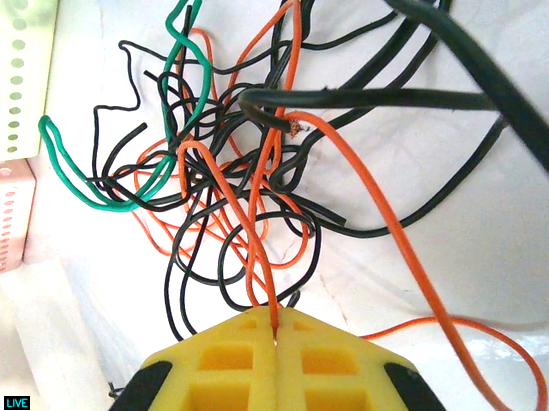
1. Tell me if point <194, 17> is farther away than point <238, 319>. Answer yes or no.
yes
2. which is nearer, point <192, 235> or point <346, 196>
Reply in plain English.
Out of point <192, 235> and point <346, 196>, closest to the camera is point <346, 196>.
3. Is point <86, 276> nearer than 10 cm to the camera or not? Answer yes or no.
no
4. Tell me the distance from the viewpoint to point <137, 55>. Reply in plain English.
From where the picture was taken, point <137, 55> is about 18.2 cm away.
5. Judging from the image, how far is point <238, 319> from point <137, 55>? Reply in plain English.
From point <238, 319> to point <137, 55> it is 16.2 cm.
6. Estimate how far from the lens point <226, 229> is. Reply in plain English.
The depth of point <226, 229> is 15.3 cm.
